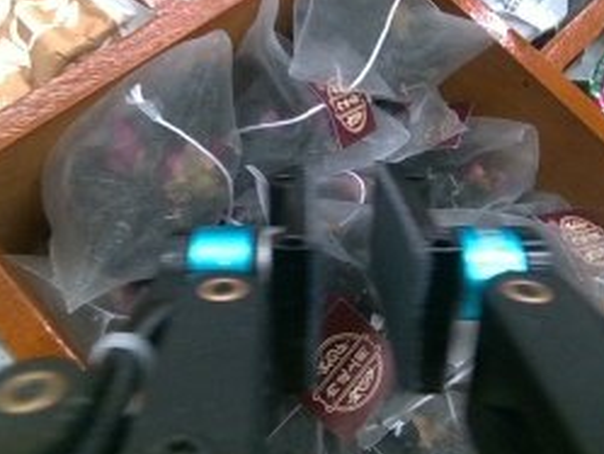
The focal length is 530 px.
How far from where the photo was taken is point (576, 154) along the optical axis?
0.444 feet

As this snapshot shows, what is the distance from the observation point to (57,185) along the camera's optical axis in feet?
0.349

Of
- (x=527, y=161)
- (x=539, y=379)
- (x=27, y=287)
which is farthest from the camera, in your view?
(x=527, y=161)

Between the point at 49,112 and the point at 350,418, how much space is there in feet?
0.278

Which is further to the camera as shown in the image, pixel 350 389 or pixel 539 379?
pixel 350 389

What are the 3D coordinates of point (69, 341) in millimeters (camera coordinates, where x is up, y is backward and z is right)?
(-20, -93, -41)

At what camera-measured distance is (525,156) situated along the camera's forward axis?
139 millimetres

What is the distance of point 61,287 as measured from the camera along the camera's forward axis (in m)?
0.096

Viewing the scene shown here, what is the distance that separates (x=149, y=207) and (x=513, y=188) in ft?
0.311

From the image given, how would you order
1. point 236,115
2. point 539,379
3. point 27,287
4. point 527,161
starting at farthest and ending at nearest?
1. point 527,161
2. point 236,115
3. point 27,287
4. point 539,379

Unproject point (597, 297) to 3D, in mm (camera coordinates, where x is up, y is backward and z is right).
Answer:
(-16, -119, 67)

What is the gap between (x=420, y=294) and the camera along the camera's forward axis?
0.275 ft

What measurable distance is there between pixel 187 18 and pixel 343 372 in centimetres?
8.4

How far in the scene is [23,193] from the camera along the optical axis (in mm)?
108

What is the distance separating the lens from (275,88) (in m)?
0.120

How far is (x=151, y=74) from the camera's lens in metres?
0.111

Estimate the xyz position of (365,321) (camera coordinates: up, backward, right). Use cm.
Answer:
(-1.7, -9.9, 1.2)

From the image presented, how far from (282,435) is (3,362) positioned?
0.168 feet

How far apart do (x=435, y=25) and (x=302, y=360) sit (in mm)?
90

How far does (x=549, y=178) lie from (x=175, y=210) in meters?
0.101

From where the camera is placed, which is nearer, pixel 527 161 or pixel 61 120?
pixel 61 120

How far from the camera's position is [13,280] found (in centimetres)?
9.3
